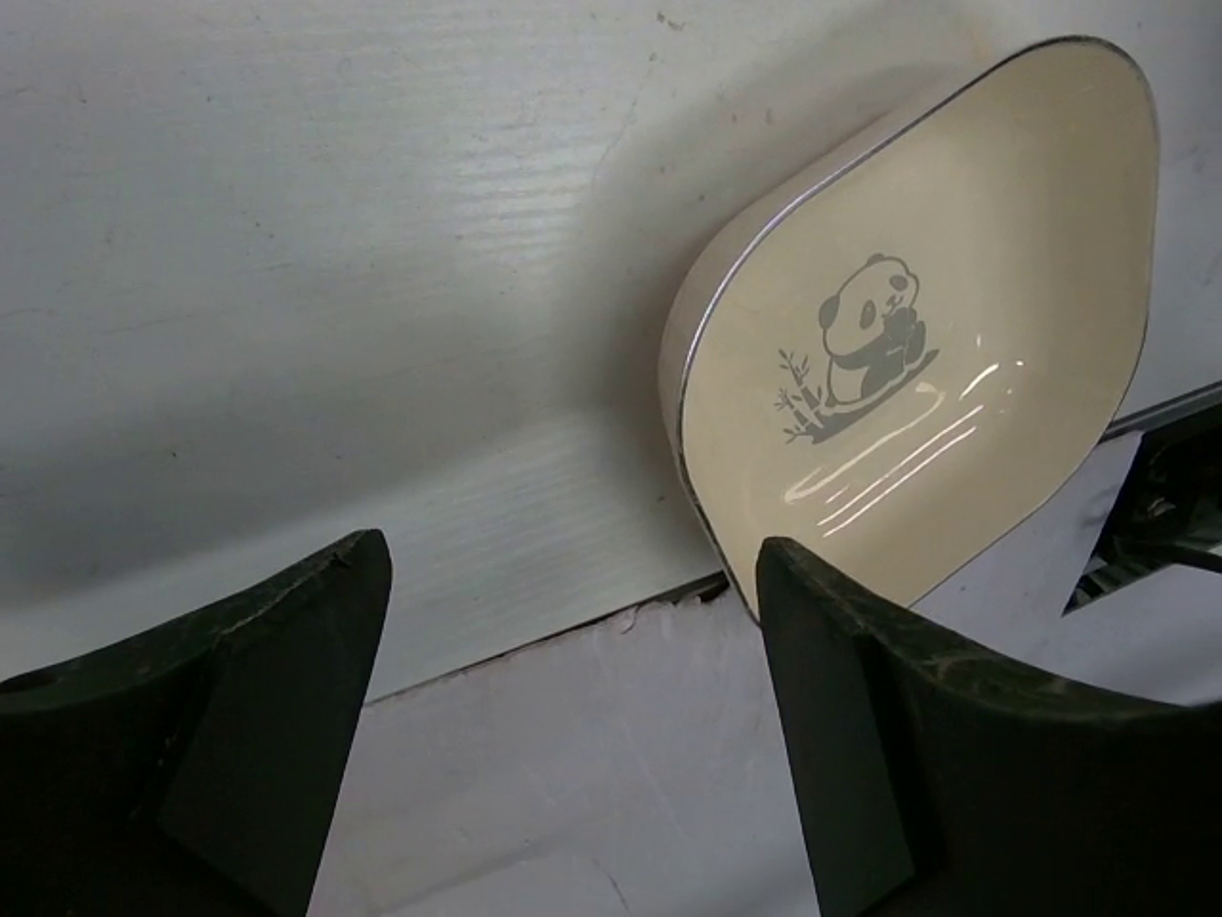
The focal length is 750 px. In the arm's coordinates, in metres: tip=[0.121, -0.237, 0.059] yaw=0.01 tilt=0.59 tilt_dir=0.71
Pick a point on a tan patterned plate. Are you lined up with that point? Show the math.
Tan patterned plate: pixel (902, 348)
Where the gripper would land: (492, 454)
Gap right in the picture ≈ 0.130 m
Gap up in the picture ≈ 0.008 m
Picture right, in the arm's axes = (cos(yaw), sin(yaw)) = (cos(0.01), sin(0.01)) = (1.000, 0.010)
Picture up, in the arm's axes = (-sin(yaw), cos(yaw)) = (-0.010, 1.000)
Move = gap right × picture right + gap up × picture up = 0.130 × (1.000, 0.010) + 0.008 × (-0.010, 1.000) = (0.130, 0.009) m
Goal = tip + move = (0.121, -0.237) + (0.130, 0.009) = (0.251, -0.228) m
Length of the move = √(0.130² + 0.009²) = 0.130 m
Lined up (within 0.02 m)? 0.130 ≥ 0.02, so no
